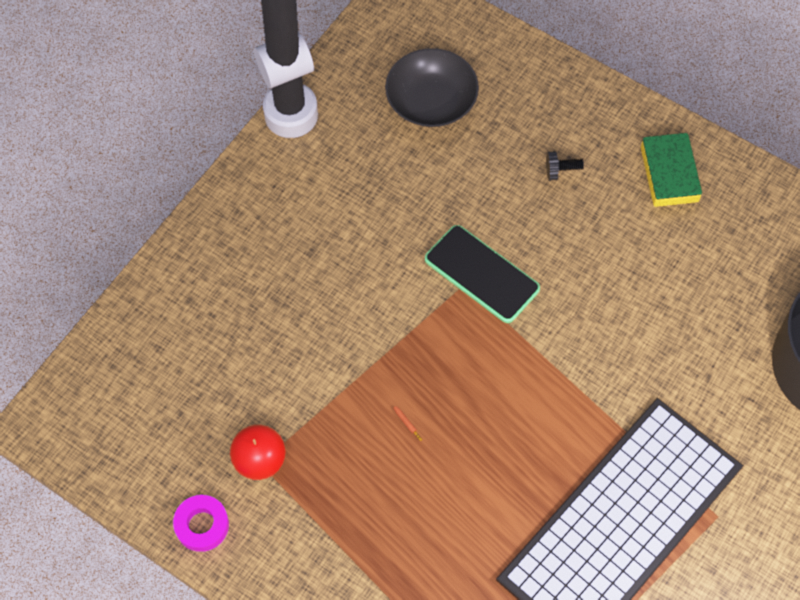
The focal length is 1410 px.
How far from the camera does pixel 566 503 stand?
5.444 ft

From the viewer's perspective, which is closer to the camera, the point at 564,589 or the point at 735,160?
the point at 564,589

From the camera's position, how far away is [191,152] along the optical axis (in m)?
2.607

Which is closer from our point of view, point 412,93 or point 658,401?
point 658,401

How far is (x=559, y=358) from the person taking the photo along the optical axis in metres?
1.757

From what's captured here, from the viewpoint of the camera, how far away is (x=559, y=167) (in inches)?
72.85

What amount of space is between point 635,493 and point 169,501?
0.551 meters

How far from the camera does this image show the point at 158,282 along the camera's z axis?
5.927 ft

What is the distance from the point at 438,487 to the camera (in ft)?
5.523

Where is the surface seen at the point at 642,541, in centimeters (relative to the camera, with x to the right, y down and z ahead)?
(28.1, 27.9, 163.6)

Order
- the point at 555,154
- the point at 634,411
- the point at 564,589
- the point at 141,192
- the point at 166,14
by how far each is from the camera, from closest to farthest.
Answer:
the point at 564,589 → the point at 634,411 → the point at 555,154 → the point at 141,192 → the point at 166,14

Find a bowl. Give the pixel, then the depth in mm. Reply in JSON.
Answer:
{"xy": [432, 87], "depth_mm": 1927}

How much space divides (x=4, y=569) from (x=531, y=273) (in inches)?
40.92

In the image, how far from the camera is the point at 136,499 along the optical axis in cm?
168.2

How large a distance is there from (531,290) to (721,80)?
1.063m

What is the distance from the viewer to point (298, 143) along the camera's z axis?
189.5cm

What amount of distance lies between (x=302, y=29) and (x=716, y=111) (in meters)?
0.801

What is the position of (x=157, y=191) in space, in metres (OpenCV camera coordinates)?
(-0.441, -0.197, 2.572)
